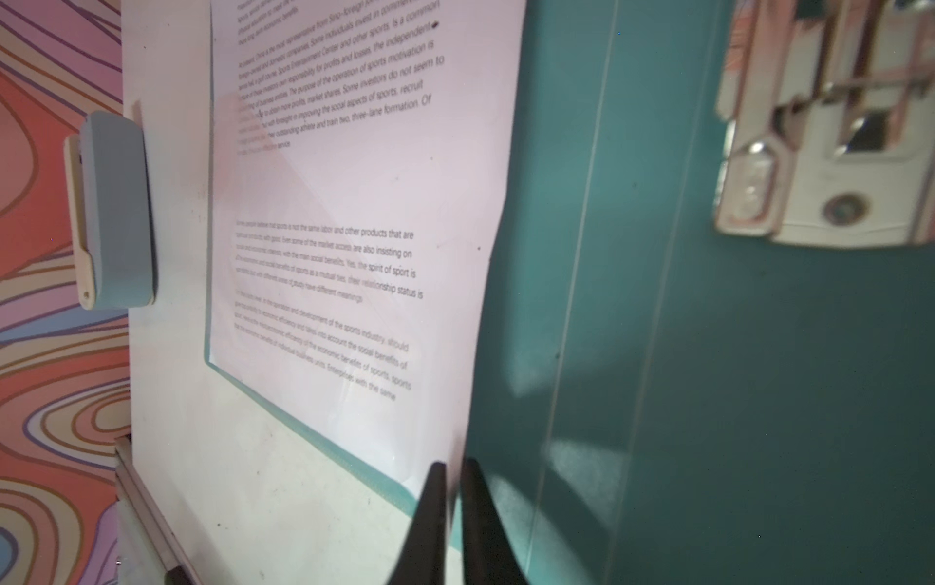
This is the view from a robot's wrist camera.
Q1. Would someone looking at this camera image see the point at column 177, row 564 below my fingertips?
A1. Yes.

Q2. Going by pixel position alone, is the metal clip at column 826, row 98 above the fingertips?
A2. Yes.

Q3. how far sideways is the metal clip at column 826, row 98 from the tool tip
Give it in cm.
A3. Right by 6.9 cm.

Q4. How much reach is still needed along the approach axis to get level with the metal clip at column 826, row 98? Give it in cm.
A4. 0.5 cm.

